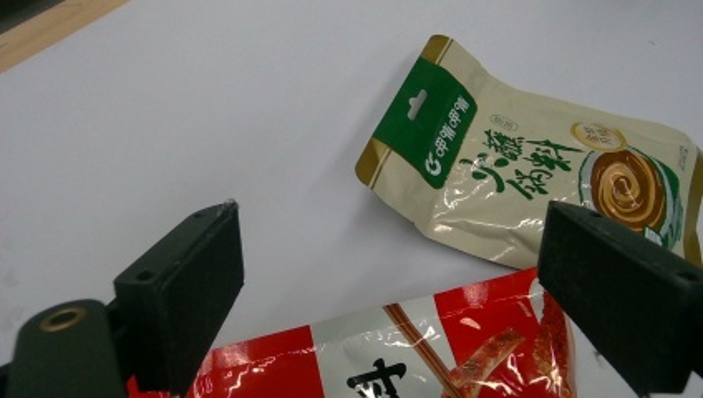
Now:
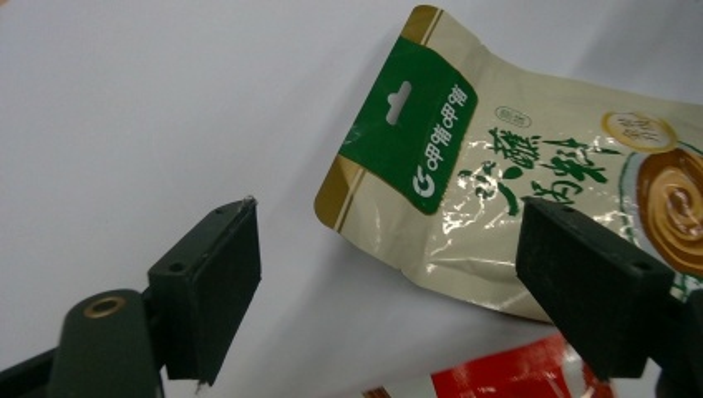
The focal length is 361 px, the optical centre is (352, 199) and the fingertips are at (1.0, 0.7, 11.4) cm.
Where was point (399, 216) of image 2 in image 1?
[414, 186]
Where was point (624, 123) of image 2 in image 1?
[587, 130]
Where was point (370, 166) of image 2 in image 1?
[395, 147]
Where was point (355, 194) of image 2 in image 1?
[383, 166]
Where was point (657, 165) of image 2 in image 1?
[608, 160]
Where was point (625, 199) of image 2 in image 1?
[583, 183]
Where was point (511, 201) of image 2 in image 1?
[498, 182]
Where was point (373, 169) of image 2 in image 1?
[397, 150]
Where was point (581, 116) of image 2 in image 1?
[555, 124]
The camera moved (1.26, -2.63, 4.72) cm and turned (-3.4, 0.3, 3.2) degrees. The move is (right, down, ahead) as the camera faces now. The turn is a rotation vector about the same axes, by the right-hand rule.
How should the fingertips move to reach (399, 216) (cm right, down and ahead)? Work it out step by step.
In image 1: (414, 186)
Lens distortion: small
Corrected for the turn = (414, 186) rotated by (3.4, -0.3, -3.2) degrees = (411, 161)
Shift in y = 161 − 216 = -55 px
Pixels from centre = 161 − 199 = -38 px
Depth = (focal length × move down − pixels from centre × move ahead) ÷ shift = (361 × (-2.63) − (-38) × 4.72) ÷ (-55) = (-949.43 − (-179.36)) ÷ (-55) = -770.07 ÷ (-55) = 14.0 cm
Right of the camera = (x − centre x) × depth ÷ focal length = (399 − 352) × 14.0 ÷ 361 = 1.8 cm
Down from the camera = (y − centre y) × depth ÷ focal length = (216 − 199) × 14.0 ÷ 361 = 0.7 cm
From the fingertips = (right, down, depth) − fingertips = (1.8, 0.7, 14.0) − (1.0, 0.7, 11.4) = (0.8, 0.0, 2.6) cm
If I closed now, would that point be between the fingertips? no
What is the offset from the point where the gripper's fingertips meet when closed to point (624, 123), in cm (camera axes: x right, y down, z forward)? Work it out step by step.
In image 1: (587, 130)
Lens distortion: small
Corrected for the turn = (587, 130) rotated by (3.4, -0.3, -3.2) degrees = (583, 95)
Shift in x = 583 − 624 = -41 px
Pixels from centre = 583 − 352 = 231 px
Depth = (focal length × move right − pixels from centre × move ahead) ÷ shift = (361 × 1.26 − 231 × 4.72) ÷ (-41) = (454.86 − 1090.32) ÷ (-41) = -635.46 ÷ (-41) = 15.5 cm
Right of the camera = (x − centre x) × depth ÷ focal length = (624 − 352) × 15.5 ÷ 361 = 11.7 cm
Down from the camera = (y − centre y) × depth ÷ focal length = (123 − 199) × 15.5 ÷ 361 = -3.3 cm
From the fingertips = (right, down, depth) − fingertips = (11.7, -3.3, 15.5) − (1.0, 0.7, 11.4) = (10.7, -4.0, 4.1) cm
If I closed now, would that point be between the fingertips? no
